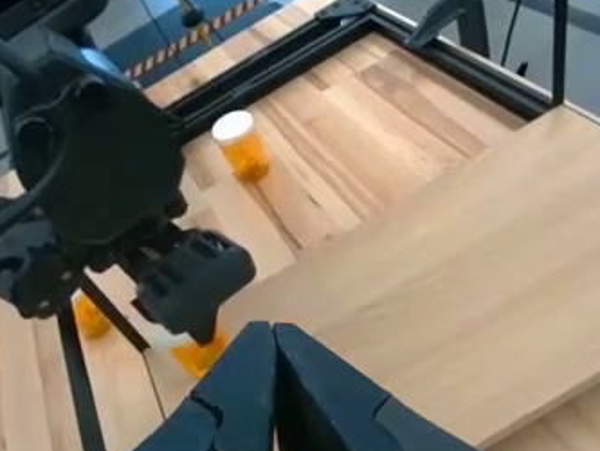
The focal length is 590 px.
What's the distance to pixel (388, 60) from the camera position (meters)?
It's roughly 0.716 m from the lens.
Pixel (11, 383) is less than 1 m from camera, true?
yes
